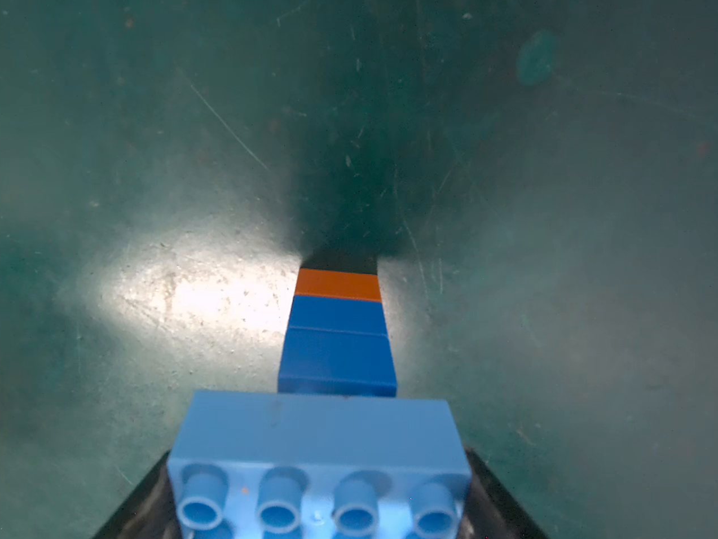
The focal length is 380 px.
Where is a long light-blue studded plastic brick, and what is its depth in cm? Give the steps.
Pixel: (308, 479)
Endpoints: (172, 482), (464, 494)
Size in the image = √((464 - 172)² + (494 - 482)²) = 292 px
Actual size ≈ 6.1 cm
Distance from the camera = focal length · actual size / size in the image = 380 · 6.1 / 292 = 7.9 cm
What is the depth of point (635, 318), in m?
0.153
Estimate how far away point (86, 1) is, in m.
0.126
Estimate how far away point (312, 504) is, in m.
0.081
